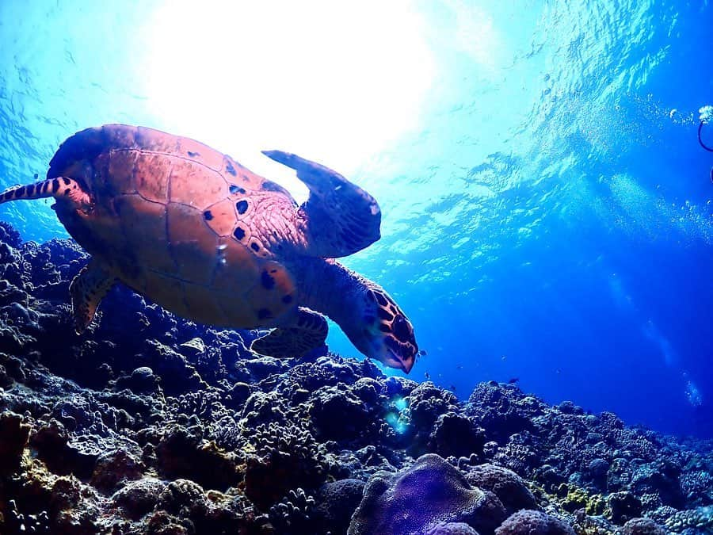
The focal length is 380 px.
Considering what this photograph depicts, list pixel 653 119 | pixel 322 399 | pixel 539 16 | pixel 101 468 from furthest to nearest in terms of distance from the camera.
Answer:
1. pixel 653 119
2. pixel 539 16
3. pixel 322 399
4. pixel 101 468

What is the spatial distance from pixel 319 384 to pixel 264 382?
1.22 metres

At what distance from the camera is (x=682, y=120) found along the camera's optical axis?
2516cm

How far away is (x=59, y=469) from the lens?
2750 millimetres

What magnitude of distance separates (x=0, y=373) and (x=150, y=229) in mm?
1937

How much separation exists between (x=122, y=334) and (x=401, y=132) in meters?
17.8

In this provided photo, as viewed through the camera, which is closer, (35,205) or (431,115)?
(431,115)

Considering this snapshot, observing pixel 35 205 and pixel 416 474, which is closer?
pixel 416 474

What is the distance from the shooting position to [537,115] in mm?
21125

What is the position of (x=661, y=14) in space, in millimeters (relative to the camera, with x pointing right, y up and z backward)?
(14237, 11781, -17609)

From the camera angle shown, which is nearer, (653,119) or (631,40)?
(631,40)

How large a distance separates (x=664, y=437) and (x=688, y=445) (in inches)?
43.1

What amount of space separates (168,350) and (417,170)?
776 inches

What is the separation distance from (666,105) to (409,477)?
30.1 m

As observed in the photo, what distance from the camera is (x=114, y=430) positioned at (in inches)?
155

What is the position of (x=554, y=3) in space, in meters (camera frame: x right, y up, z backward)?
(8.23, 10.98, -15.72)

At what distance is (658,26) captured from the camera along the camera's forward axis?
1823 centimetres

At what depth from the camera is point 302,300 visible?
4691 millimetres

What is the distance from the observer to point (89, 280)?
5039 mm

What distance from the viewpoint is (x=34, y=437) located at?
2.71 m

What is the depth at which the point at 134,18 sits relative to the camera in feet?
46.5

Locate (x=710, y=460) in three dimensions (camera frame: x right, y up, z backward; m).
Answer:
(11.77, -6.41, -12.57)

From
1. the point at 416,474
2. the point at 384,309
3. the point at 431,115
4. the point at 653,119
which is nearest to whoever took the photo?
the point at 416,474
